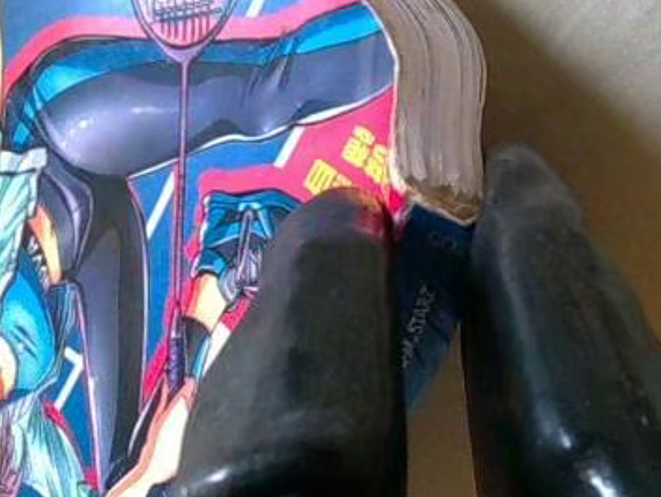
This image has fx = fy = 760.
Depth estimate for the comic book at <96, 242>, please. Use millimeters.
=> 176
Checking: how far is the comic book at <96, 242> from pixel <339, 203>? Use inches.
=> 4.3
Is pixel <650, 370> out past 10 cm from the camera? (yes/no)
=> no
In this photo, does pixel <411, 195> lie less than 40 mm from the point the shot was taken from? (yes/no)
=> no
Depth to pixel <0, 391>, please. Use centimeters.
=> 20.4
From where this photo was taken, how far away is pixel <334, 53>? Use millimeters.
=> 133
